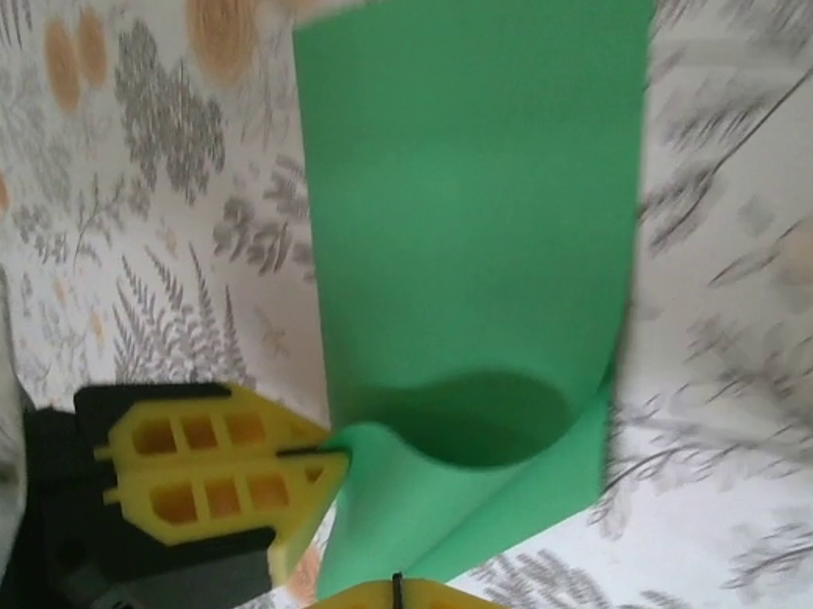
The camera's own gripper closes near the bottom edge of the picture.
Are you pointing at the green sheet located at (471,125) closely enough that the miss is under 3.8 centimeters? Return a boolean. false
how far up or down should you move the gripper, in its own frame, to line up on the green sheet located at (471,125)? 6.5 centimeters up
